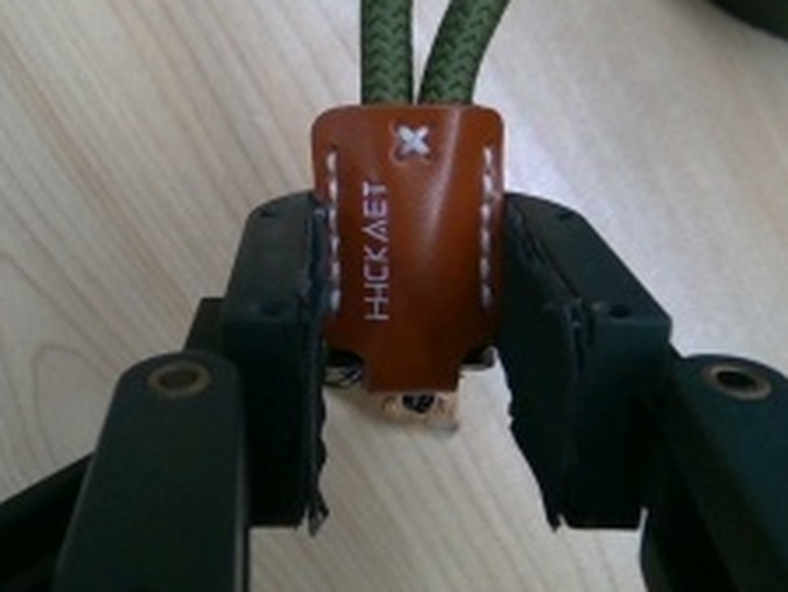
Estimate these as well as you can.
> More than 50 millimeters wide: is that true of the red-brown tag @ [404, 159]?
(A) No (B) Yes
(A) No
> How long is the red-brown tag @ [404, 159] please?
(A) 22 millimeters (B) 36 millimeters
(B) 36 millimeters
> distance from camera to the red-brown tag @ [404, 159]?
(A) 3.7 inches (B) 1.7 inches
(A) 3.7 inches
